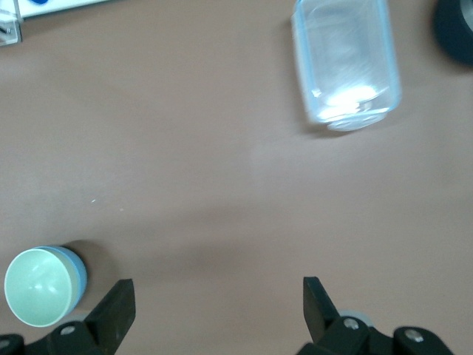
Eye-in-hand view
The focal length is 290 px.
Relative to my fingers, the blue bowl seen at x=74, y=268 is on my left.
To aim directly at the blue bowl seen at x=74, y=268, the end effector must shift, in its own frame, down.
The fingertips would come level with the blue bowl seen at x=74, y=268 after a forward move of 322 mm.
